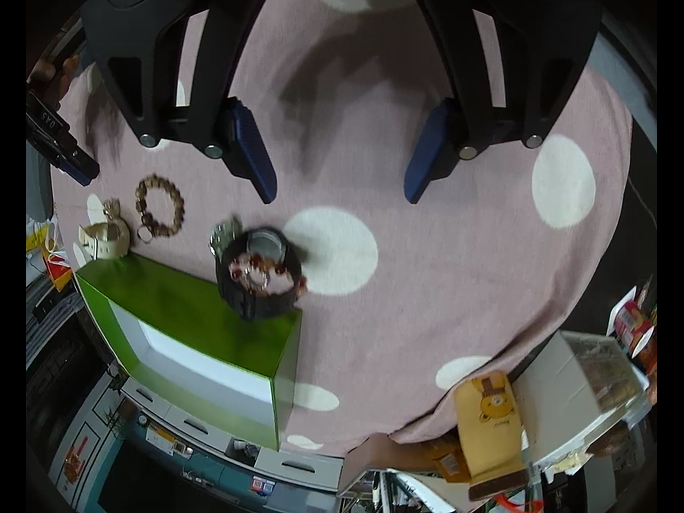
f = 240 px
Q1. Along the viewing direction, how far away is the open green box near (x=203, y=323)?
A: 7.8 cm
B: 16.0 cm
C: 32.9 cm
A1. B

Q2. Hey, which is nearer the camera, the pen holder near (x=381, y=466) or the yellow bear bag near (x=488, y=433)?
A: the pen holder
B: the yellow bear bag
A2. B

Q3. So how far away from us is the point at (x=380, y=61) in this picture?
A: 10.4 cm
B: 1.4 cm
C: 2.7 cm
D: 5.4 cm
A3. A

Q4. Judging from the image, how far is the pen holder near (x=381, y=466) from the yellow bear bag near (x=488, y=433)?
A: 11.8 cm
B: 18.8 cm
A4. B

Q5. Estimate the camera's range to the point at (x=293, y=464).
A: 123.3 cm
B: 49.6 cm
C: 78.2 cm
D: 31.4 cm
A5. A

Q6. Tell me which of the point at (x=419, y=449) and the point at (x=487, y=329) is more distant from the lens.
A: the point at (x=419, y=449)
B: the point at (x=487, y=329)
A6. A

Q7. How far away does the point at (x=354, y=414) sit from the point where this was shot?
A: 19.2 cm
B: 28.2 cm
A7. B

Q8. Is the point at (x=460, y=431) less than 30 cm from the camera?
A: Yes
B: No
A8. A

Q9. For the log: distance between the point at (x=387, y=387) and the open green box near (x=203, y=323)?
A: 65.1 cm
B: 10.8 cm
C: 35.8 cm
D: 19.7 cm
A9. D

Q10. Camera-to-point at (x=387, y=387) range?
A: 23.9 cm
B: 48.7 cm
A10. A

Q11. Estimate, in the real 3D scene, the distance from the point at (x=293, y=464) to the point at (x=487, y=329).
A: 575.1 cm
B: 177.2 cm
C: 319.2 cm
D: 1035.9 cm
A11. B

